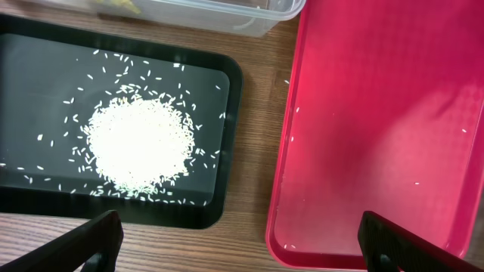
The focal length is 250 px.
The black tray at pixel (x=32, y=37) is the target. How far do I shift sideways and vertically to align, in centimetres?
left 21.9, up 5.4
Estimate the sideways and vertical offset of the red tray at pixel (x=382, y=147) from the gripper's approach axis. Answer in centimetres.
right 18.7, down 8.4
